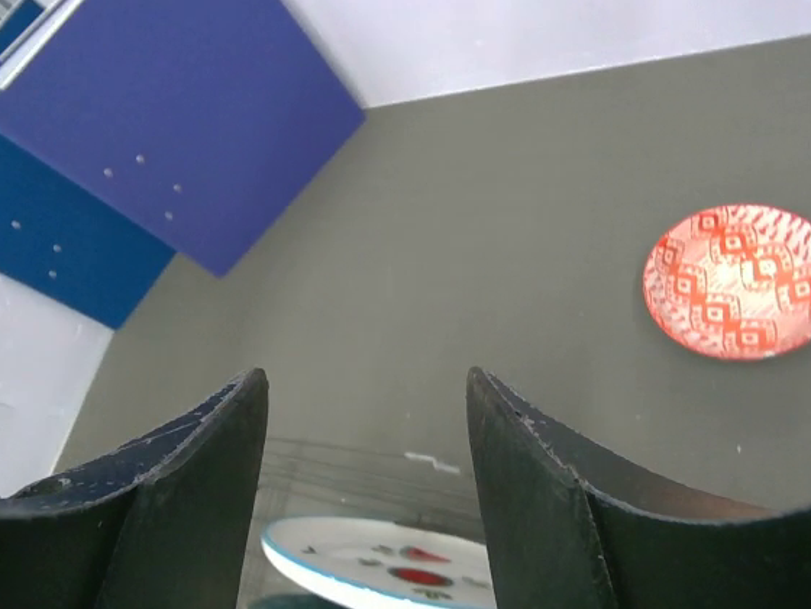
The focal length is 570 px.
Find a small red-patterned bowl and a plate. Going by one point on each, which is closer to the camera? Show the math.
Small red-patterned bowl: at (743, 280), depth ≈ 42.2 cm
Plate: at (401, 573), depth ≈ 35.3 cm
Compare the depths: 35.3 < 42.2
Closer to the camera: plate
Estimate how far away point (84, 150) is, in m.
0.556
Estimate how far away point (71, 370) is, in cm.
83.8
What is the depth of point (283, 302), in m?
0.664
